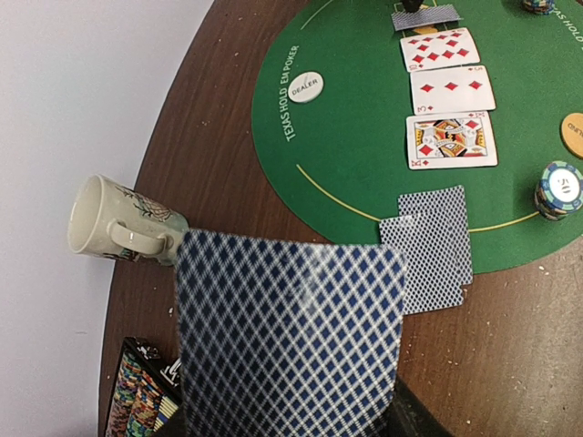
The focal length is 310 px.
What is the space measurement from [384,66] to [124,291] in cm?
49.0

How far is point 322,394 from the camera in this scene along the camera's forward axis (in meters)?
0.070

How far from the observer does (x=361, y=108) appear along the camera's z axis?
31.2cm

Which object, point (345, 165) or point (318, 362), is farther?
point (345, 165)

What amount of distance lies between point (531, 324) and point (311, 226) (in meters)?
0.225

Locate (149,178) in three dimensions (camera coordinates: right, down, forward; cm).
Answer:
(-24.9, -8.0, 46.2)

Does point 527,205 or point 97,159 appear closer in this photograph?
point 527,205

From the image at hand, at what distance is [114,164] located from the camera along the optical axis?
1.482 ft

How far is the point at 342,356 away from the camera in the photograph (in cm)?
7.1

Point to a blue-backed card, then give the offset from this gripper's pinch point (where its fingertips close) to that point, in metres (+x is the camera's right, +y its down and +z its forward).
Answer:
(291,337), offset (-0.003, -0.026, -0.023)

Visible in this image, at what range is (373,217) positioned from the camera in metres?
0.278

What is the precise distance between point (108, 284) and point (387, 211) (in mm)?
465

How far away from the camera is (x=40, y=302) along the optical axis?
34.7 cm

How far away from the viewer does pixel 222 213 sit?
0.365 m

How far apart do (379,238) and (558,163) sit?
0.171 meters

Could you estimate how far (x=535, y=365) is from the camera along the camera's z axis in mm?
182

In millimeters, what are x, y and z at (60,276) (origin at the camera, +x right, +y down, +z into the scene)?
(-381, 78, 380)

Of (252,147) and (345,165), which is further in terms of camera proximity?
(252,147)
